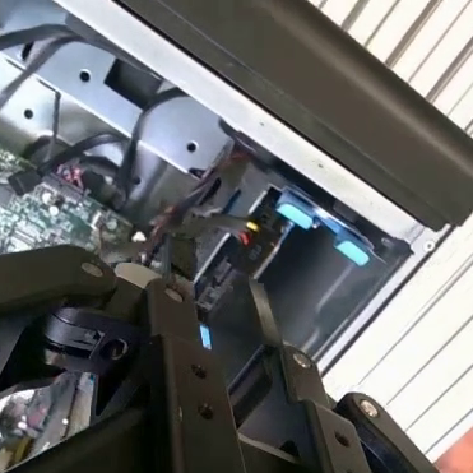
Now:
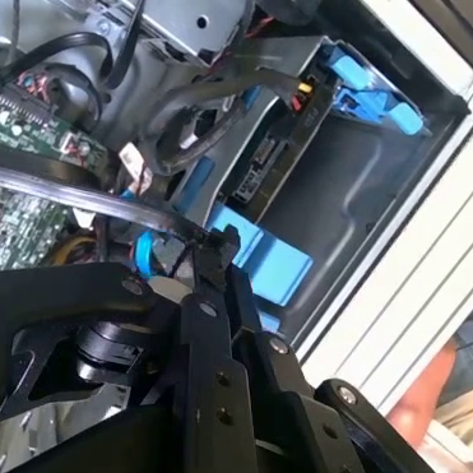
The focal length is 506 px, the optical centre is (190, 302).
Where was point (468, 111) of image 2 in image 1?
[411, 251]
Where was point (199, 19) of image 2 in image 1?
[189, 144]
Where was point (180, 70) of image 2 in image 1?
hidden
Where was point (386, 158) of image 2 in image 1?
[354, 275]
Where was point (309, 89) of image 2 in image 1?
[255, 228]
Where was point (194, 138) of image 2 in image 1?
hidden
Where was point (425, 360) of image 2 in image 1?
[458, 433]
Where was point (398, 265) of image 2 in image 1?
[427, 339]
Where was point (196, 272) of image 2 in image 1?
moved
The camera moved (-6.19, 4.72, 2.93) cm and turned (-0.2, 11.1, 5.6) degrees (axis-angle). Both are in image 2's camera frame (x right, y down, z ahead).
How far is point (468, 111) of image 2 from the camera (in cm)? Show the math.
Match in image 1: (411, 251)
Lens distortion: small
Without the rotation = (411, 251) rotated by (0.2, -11.1, -5.6) degrees = (297, 237)
Shift in x = 297 − 468 = -171 px
Pixels from centre = 297 − 190 = 107 px
Depth = (focal length × move right − pixels from centre × move ahead) ÷ shift = (506 × (-6.19) − 107 × 2.93) ÷ (-171) = (-3132.14 − 313.51) ÷ (-171) = -3445.65 ÷ (-171) = 20.2 cm
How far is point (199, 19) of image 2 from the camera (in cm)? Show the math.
Match in image 1: (189, 144)
Lens distortion: small
Without the rotation = (189, 144) rotated by (0.2, -11.1, -5.6) degrees = (74, 144)
Shift in x = 74 − 199 = -125 px
Pixels from centre = 74 − 190 = -116 px
Depth = (focal length × move right − pixels from centre × move ahead) ÷ shift = (506 × (-6.19) − (-116) × 2.93) ÷ (-125) = (-3132.14 − (-339.88)) ÷ (-125) = -2792.26 ÷ (-125) = 22.3 cm
